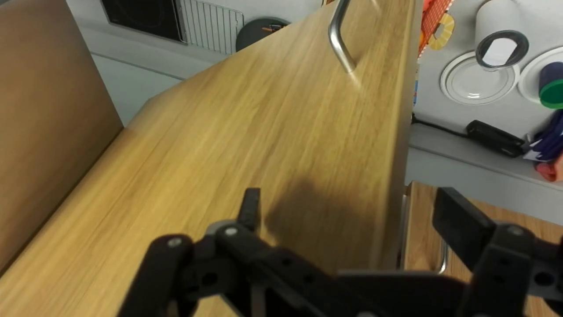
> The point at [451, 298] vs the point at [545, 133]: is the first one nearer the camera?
yes
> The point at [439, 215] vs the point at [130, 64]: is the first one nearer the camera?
yes
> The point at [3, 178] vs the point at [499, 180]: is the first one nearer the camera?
yes
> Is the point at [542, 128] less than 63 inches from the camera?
yes
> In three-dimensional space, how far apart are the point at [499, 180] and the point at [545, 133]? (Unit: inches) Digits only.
6.7
